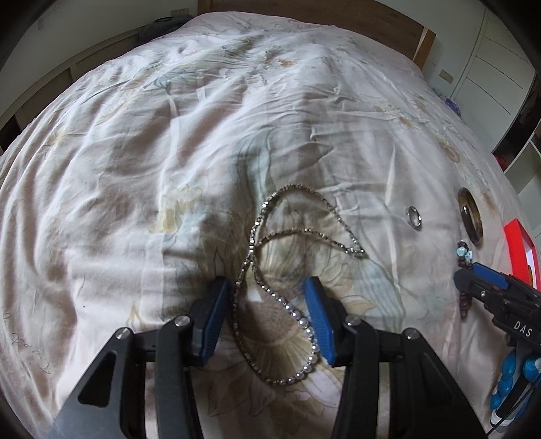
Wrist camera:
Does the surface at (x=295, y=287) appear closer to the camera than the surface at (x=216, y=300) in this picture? Nope.
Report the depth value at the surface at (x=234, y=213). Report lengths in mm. 115
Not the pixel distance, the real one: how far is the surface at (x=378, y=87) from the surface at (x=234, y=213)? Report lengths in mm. 472
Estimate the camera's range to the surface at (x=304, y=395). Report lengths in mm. 82
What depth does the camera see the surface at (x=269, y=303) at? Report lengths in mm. 106
